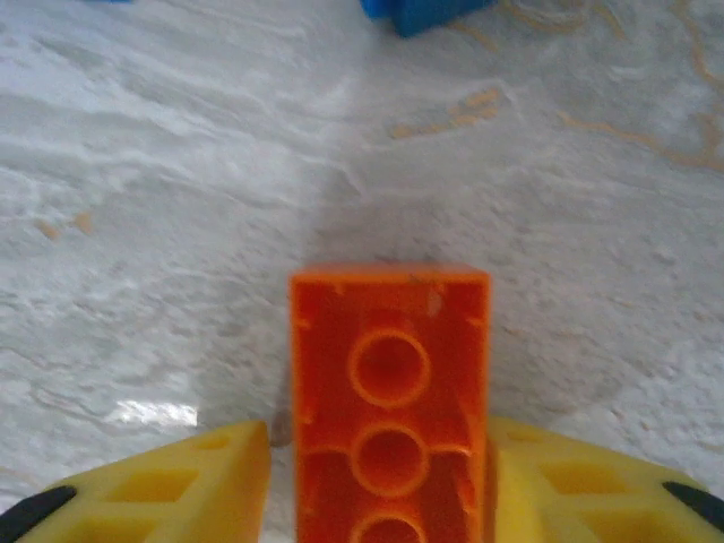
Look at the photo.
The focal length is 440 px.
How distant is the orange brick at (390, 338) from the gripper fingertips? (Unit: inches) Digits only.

1.1

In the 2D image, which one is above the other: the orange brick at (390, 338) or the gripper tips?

the orange brick at (390, 338)

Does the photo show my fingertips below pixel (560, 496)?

no

